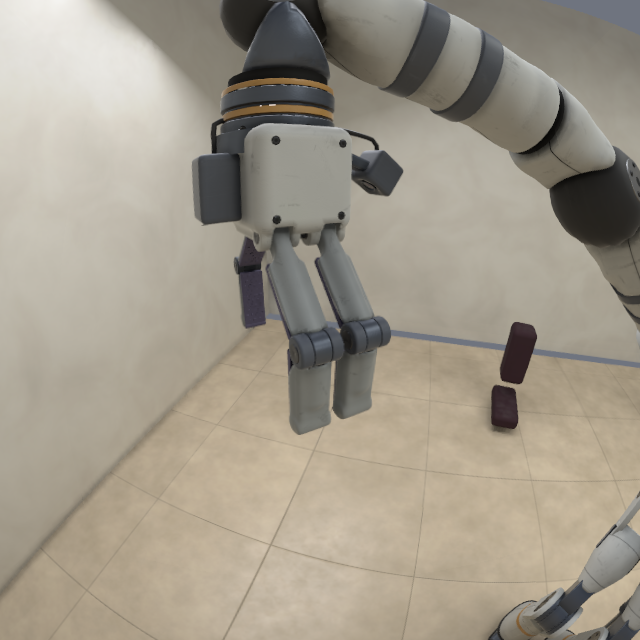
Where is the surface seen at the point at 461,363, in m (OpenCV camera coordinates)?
(0.925, 0.284, 2.024)

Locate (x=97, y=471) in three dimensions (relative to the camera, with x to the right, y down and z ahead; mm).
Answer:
(-953, 649, 1095)

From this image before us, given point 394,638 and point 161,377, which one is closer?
point 394,638

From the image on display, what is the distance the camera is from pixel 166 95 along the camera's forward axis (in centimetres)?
117.2

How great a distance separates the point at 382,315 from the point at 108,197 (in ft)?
6.397

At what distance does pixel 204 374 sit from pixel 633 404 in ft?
9.246

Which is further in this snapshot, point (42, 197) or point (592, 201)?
point (42, 197)

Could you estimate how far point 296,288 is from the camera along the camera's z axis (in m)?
0.144

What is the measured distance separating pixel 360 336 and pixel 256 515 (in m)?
1.201

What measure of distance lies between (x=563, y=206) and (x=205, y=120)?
181.5 centimetres

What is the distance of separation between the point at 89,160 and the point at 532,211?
2426 mm

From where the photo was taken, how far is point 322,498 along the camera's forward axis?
1.155 meters

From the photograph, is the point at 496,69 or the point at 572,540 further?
the point at 572,540

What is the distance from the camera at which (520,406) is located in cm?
159.4

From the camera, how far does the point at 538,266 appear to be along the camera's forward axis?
1935mm

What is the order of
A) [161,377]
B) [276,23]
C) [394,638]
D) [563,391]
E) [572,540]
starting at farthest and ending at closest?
[563,391] > [161,377] > [572,540] > [394,638] > [276,23]

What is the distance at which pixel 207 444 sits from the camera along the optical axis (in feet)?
4.577

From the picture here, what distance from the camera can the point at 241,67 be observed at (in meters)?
1.652

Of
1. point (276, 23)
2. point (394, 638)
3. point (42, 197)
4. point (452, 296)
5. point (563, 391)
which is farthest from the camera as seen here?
point (452, 296)

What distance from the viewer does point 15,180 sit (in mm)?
645

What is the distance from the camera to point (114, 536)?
0.888m

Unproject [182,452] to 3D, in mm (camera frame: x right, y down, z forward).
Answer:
(-624, 601, 1335)

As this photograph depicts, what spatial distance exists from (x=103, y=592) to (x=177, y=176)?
69.61 inches
